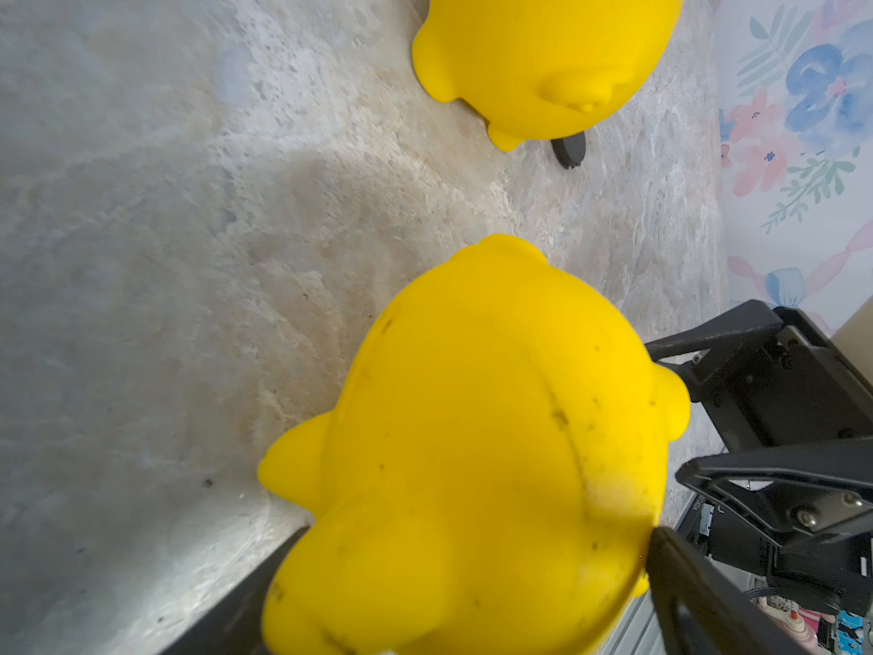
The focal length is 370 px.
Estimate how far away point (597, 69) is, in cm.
13.0
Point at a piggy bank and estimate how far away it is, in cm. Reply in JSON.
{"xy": [545, 64], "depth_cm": 13.2}
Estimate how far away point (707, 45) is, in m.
0.52
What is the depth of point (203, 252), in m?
0.11
